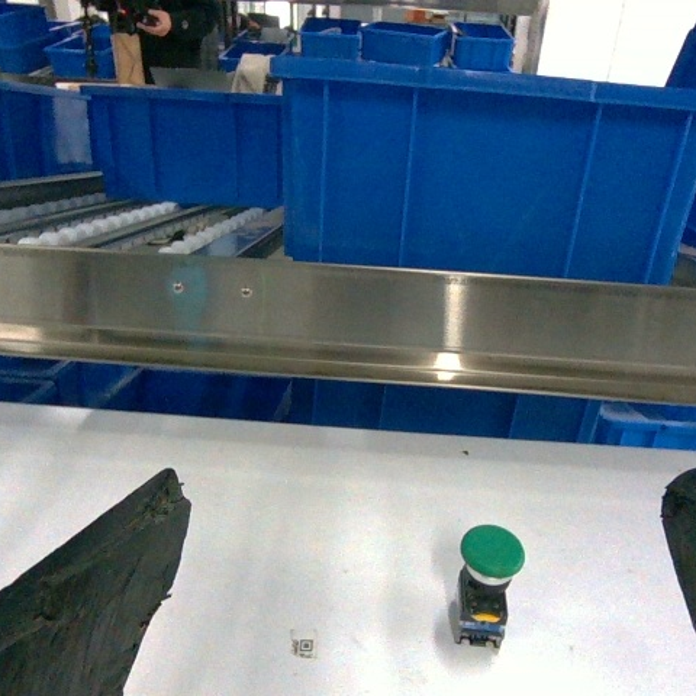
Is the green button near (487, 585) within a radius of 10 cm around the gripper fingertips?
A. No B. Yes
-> A
